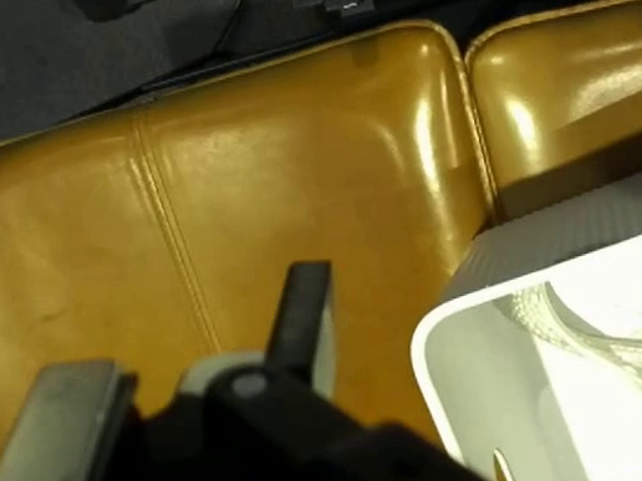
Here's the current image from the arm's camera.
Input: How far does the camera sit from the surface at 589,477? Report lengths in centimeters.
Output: Its depth is about 57.0 cm.
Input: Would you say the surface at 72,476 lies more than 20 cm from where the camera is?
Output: no
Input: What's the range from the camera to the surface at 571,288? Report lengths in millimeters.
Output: It's 531 mm away.
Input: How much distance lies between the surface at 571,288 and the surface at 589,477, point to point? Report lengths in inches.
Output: That's roughly 5.1 in.
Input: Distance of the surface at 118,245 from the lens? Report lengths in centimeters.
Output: The depth is 65.0 cm.
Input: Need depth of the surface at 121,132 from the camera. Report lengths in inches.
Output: I'd estimate 25.0 in.
